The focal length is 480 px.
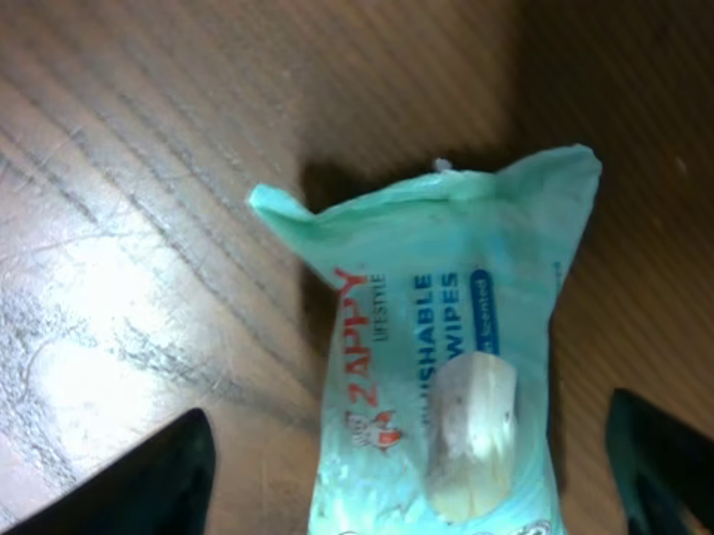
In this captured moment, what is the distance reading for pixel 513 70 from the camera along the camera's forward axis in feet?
0.412

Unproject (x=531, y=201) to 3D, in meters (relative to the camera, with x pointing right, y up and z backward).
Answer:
(0.040, 0.015, -0.107)

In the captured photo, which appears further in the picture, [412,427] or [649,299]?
[649,299]

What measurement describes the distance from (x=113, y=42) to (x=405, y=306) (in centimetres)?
9.3

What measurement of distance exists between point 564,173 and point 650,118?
1.85 inches

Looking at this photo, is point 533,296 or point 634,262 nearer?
point 533,296

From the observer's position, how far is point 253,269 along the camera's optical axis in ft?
0.439

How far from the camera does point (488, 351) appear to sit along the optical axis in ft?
0.330

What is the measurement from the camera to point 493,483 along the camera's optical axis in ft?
0.362

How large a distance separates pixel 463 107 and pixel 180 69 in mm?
72

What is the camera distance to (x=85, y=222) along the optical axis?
12.8cm

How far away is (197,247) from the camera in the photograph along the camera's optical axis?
131 mm

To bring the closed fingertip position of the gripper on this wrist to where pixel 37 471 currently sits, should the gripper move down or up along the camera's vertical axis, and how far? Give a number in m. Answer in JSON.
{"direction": "down", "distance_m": 0.024}

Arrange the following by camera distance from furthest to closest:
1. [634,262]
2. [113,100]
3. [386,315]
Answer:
[634,262]
[113,100]
[386,315]

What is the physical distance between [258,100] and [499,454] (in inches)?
4.07

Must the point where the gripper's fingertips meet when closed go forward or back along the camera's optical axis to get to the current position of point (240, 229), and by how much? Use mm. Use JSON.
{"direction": "forward", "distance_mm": 36}

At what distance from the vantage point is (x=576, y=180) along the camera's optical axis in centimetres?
10.8

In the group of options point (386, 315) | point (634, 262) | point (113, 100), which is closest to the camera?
point (386, 315)

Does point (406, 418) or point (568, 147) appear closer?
point (406, 418)

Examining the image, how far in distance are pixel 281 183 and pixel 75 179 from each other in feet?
0.165

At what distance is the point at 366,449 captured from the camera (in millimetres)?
112

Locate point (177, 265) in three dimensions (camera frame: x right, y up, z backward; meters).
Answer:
(-0.047, 0.001, -0.132)

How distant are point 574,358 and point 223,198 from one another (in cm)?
11.5

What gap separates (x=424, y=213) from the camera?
0.104 metres

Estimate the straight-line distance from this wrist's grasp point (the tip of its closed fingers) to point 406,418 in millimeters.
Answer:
10

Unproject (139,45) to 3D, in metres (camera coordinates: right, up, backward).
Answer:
(-0.052, 0.053, -0.119)

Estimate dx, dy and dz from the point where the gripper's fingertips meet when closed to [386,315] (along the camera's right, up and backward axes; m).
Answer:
(-0.001, 0.024, -0.005)
